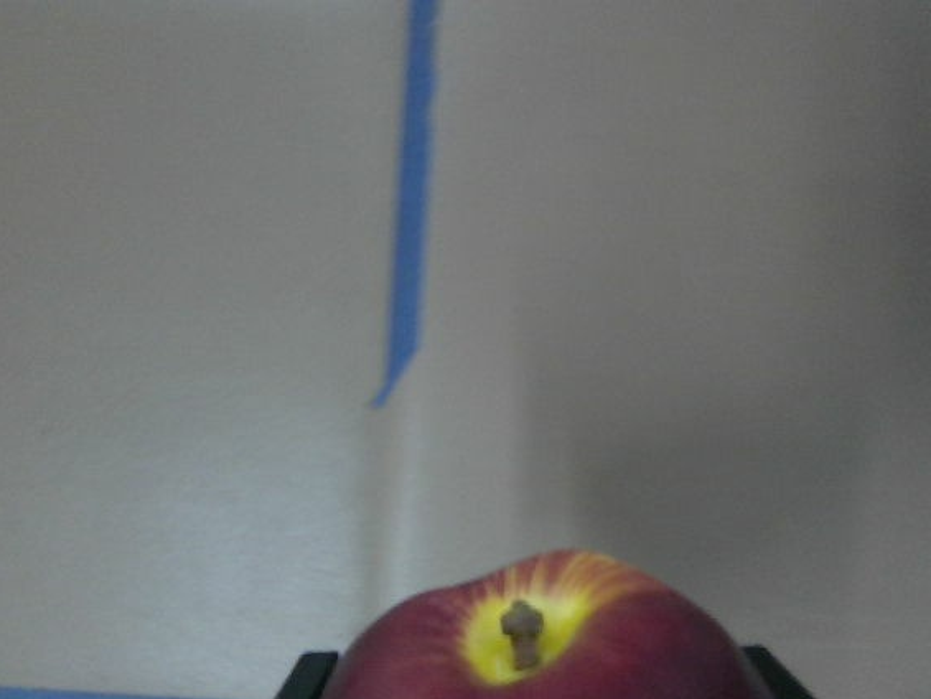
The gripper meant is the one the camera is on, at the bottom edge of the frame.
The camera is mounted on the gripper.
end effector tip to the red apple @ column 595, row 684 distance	51 mm
